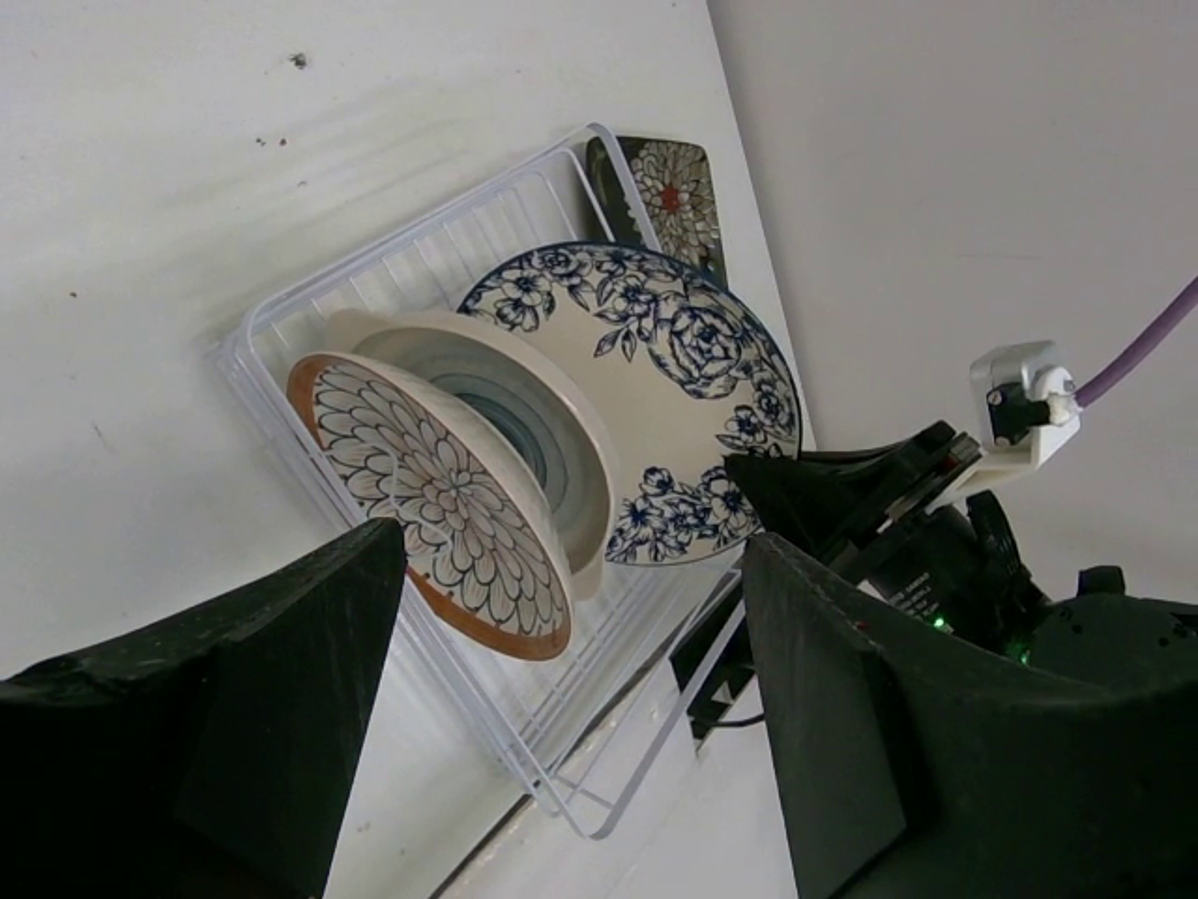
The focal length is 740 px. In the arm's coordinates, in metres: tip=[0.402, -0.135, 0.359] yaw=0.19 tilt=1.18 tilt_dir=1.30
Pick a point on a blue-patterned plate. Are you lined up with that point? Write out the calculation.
Blue-patterned plate: pixel (687, 383)
Going straight down, the gripper lands at: (112, 528)
Error right in the image ≈ 0.225 m
Error up in the image ≈ 0.084 m
Image right, in the arm's axes = (cos(yaw), sin(yaw)) = (cos(0.19), sin(0.19)) = (0.982, 0.189)
Image up, in the arm's axes = (-sin(yaw), cos(yaw)) = (-0.189, 0.982)
Move = error right * image right + error up * image up = 0.225 * (0.982, 0.189) + 0.084 * (-0.189, 0.982) = (0.205, 0.125) m
Goal = tip + move = (0.402, -0.135) + (0.205, 0.125) = (0.607, -0.010) m
Distance to move = sqrt(0.205^2 + 0.125^2) = 0.240 m
Lined up (within 0.02 m)? 0.240 >= 0.02, so no
